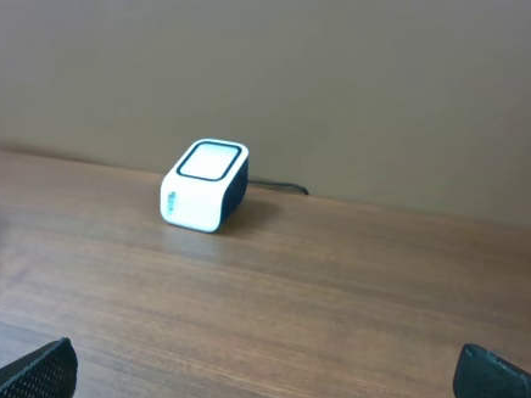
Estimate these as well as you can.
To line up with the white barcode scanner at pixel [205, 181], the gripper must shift left.
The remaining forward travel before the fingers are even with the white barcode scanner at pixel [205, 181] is 40.5 cm.
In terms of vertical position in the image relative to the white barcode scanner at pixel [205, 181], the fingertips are further down.
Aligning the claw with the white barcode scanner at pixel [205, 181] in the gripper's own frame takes 8.0 cm to the left and 9.7 cm down.
